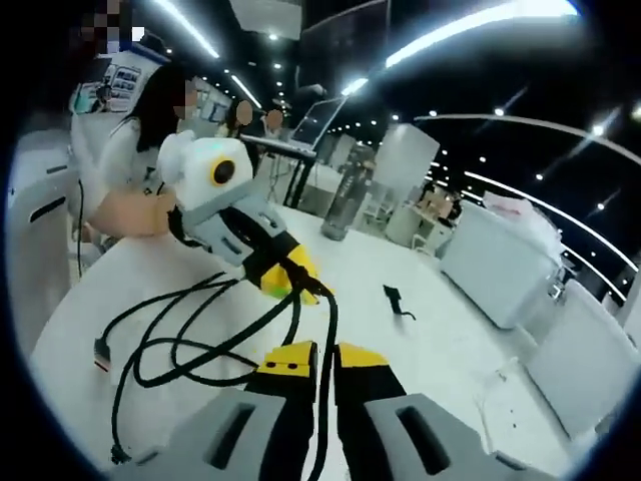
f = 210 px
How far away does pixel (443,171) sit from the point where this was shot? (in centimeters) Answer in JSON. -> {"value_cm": 520.7}
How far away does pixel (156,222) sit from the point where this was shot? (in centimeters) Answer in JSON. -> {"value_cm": 24.3}
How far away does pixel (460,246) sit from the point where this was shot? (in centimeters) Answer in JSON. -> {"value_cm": 65.0}
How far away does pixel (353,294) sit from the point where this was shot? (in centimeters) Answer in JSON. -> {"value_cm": 35.5}
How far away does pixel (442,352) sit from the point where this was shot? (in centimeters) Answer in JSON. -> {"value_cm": 28.5}
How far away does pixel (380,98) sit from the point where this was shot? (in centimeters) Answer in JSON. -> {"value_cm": 397.6}
